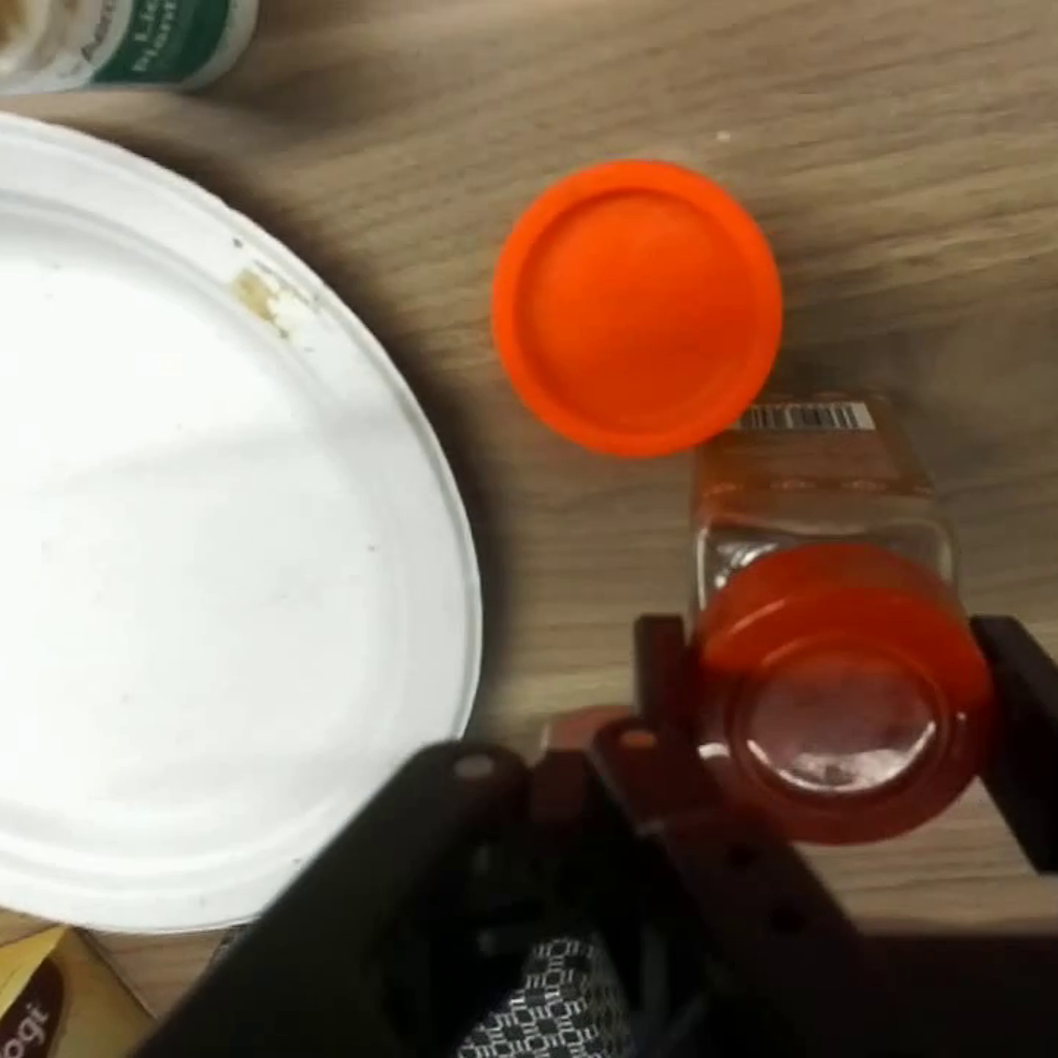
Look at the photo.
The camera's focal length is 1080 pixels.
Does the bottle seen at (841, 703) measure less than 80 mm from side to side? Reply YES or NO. YES
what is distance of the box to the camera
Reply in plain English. Roughly 310 mm.
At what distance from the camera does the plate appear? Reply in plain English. Approximately 281 mm.
